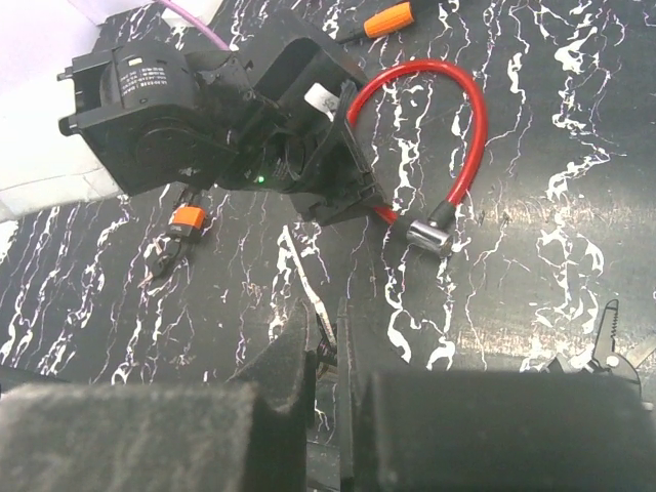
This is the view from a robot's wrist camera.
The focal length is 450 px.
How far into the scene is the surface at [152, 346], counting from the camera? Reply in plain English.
Roughly 544 mm from the viewpoint.
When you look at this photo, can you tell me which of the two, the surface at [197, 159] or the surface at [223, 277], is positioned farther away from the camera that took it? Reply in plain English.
The surface at [223, 277] is more distant.
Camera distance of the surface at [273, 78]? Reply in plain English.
Its depth is about 267 mm.
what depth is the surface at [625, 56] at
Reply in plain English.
About 423 mm from the camera.
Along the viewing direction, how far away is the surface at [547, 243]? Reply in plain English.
390 mm or so.
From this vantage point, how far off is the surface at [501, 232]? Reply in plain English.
411 mm, roughly.
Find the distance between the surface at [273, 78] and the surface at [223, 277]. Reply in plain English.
I'd say 315 mm.
